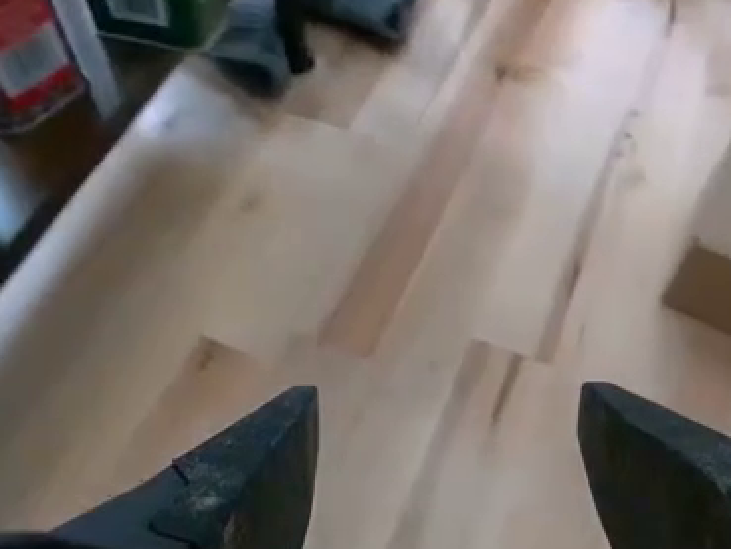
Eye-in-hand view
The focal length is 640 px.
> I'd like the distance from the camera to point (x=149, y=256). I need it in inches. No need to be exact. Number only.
15
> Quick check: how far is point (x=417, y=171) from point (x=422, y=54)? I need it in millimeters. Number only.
131
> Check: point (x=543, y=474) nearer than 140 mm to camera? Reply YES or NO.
NO.
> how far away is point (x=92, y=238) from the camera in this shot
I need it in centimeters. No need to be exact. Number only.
38
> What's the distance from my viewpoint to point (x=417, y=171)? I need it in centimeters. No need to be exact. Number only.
42
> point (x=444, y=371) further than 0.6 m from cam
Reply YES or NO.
NO.
